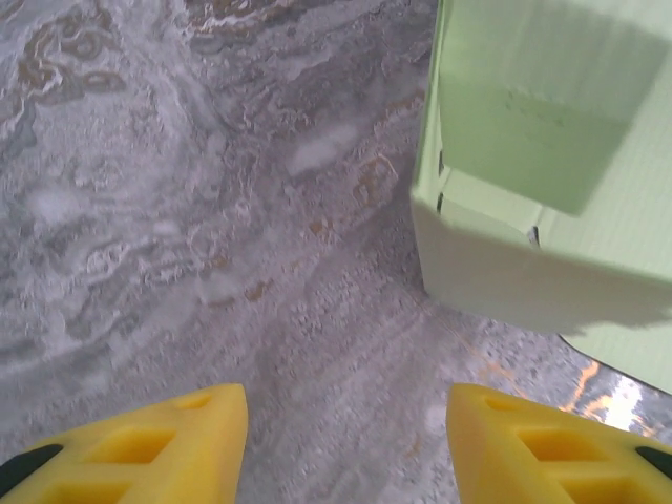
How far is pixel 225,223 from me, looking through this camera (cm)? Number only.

16.4

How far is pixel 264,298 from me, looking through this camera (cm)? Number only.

15.9

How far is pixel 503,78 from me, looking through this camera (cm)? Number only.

7.4

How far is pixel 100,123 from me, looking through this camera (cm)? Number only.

17.3

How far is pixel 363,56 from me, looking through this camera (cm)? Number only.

17.9

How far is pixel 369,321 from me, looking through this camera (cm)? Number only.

15.7

